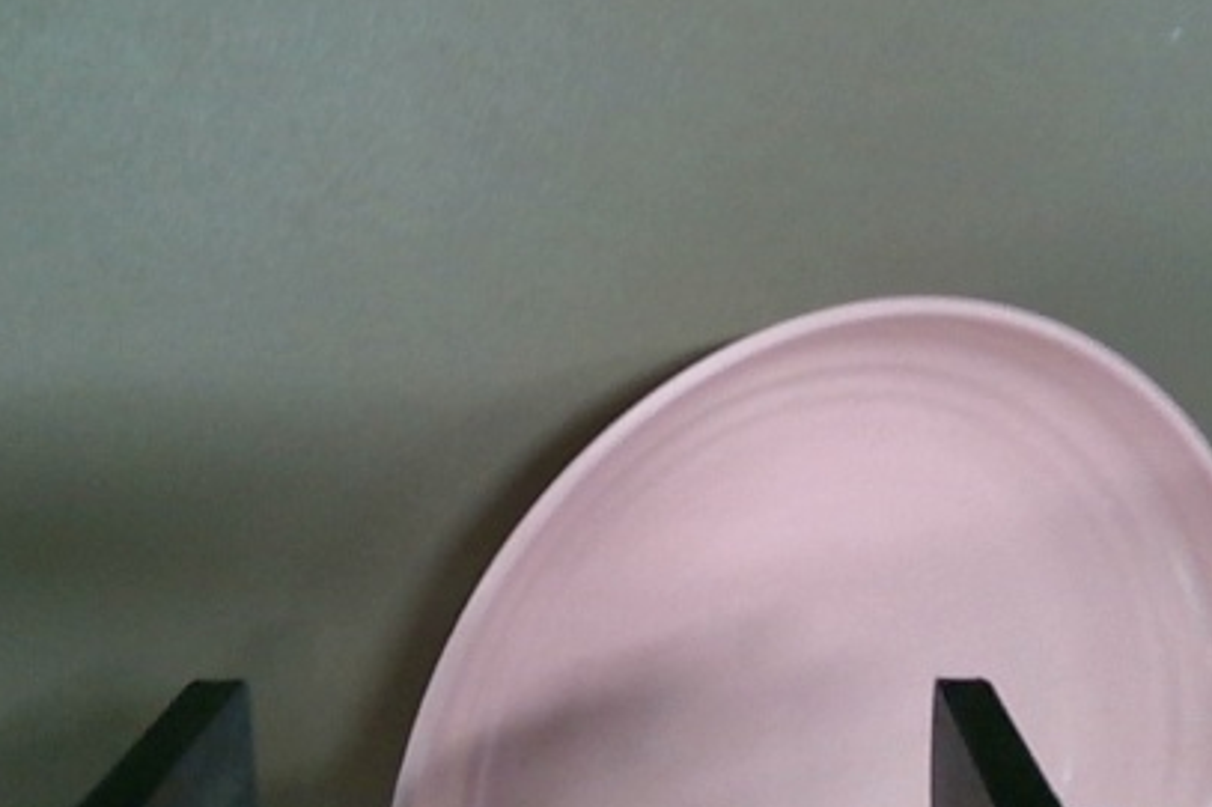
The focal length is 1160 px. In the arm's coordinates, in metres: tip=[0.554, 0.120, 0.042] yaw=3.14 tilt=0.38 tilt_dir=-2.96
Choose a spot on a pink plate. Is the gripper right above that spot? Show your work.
Pink plate: at (668, 769)
Where the gripper would land: (524, 621)
Offset right in the image ≈ 0.030 m
Offset up in the image ≈ -0.036 m
Image right, in the arm's axes = (cos(yaw), sin(yaw)) = (cos(3.14), sin(3.14)) = (-1.000, 0.002)
Image up, in the arm's axes = (-sin(yaw), cos(yaw)) = (-0.002, -1.000)
Move = offset right × image right + offset up × image up = 0.030 × (-1.000, 0.002) + (-0.036) × (-0.002, -1.000) = (-0.030, 0.036) m
New position = tip + move = (0.554, 0.120) + (-0.030, 0.036) = (0.524, 0.156) m
Distance to move = √((-0.030)² + 0.036²) = 0.047 m
Lined up (within 0.02 m)? 0.047 ≥ 0.02, so no
